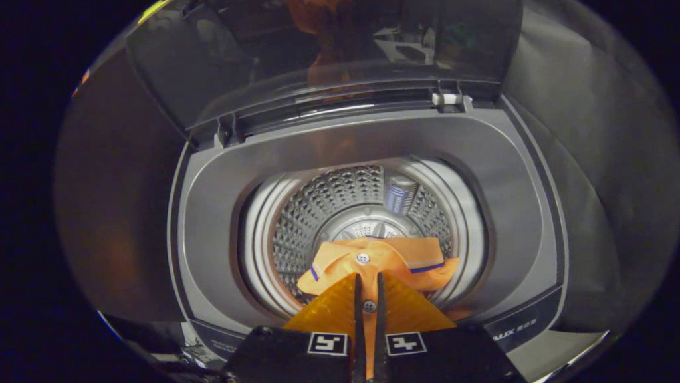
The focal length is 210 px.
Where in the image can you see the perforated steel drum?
(333, 205)

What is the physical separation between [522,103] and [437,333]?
600mm

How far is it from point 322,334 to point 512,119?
23.9cm

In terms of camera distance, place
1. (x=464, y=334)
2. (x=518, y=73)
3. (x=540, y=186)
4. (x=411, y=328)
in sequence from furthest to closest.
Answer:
(x=518, y=73), (x=540, y=186), (x=411, y=328), (x=464, y=334)

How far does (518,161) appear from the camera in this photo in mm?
135

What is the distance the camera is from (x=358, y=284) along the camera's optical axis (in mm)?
128

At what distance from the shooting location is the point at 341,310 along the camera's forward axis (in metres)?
0.098

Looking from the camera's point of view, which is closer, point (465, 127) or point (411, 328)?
point (411, 328)

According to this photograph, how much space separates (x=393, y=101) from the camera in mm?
180

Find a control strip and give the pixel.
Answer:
(526, 328)

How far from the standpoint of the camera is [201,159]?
0.625 ft

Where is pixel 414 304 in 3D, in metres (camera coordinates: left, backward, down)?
(-0.038, -0.097, 0.072)

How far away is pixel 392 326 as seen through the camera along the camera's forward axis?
7.9 centimetres

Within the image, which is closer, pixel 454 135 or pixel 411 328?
pixel 411 328

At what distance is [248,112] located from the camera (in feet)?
0.596

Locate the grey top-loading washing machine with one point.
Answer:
(220, 214)

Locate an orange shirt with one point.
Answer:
[375,261]

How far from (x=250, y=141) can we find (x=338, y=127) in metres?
0.085

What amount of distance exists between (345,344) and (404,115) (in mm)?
184

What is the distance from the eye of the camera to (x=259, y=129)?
0.634 ft

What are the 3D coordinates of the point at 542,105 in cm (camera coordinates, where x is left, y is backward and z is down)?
(-47.0, -28.7, -24.4)
